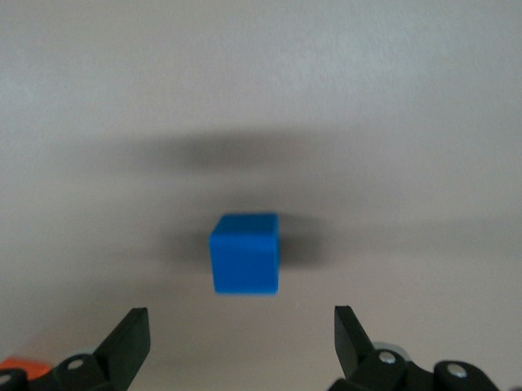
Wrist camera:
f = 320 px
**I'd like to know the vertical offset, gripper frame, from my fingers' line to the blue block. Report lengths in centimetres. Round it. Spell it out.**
two centimetres up

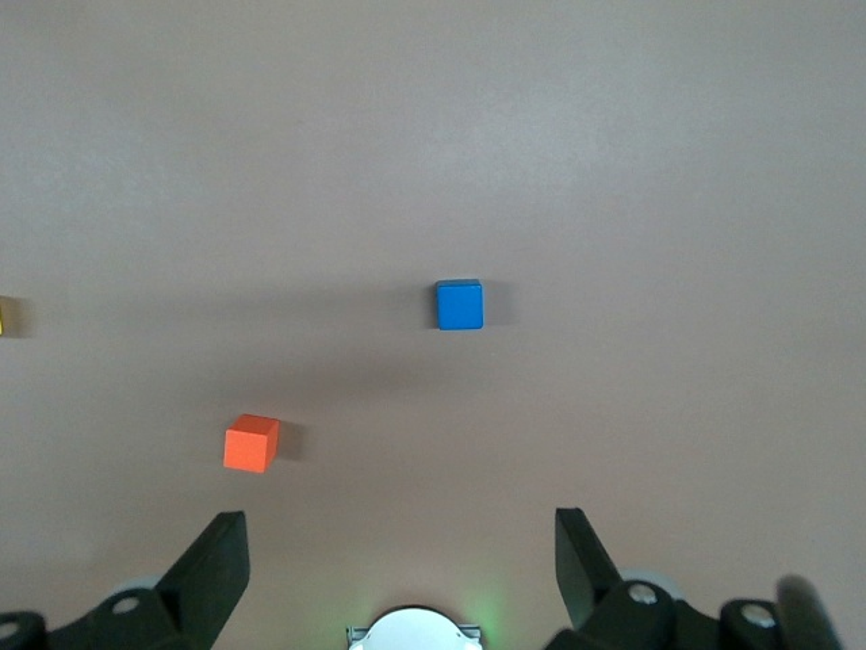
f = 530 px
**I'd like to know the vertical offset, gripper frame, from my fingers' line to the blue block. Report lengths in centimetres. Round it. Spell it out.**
four centimetres up

